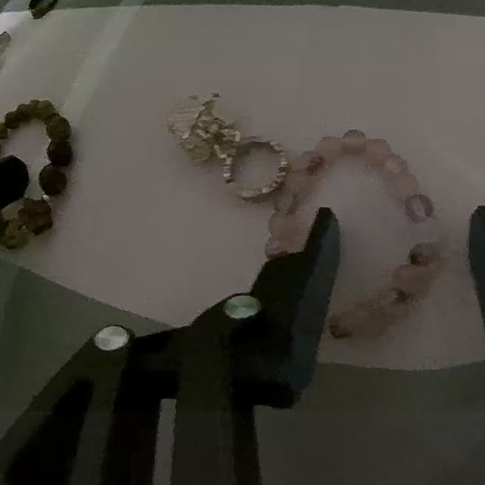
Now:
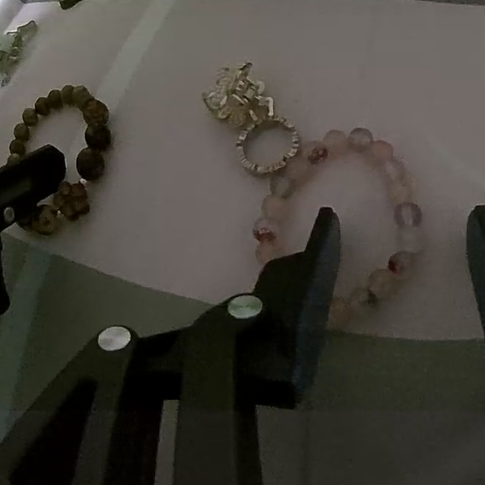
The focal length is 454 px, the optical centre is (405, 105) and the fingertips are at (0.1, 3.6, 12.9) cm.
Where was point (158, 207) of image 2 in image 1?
[114, 223]
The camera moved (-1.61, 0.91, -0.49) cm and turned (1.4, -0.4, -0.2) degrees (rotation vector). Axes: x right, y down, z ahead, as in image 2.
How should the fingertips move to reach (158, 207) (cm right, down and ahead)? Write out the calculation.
In image 1: (114, 223)
Lens distortion: too large to triangulate
Estimated depth ~ 13.3 cm
Right of the camera ~ -8.3 cm
Down from the camera ~ 3.4 cm
From the fingertips = (right, down, depth) - fingertips = (-8.3, 3.4, 13.3) - (0.1, 3.6, 12.9) = (-8.4, -0.2, 0.4) cm
Would closing now pinch that exact spot? no
